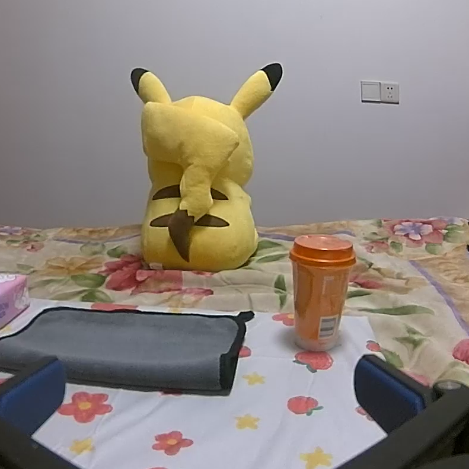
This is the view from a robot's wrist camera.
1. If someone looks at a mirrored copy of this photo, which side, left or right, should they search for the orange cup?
Left.
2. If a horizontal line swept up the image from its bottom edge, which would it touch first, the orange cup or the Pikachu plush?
The orange cup.
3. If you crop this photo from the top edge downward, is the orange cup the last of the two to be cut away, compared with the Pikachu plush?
Yes.
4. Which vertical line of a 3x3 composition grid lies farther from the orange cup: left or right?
Left.
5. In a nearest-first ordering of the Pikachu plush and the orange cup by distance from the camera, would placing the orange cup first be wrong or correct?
Correct.
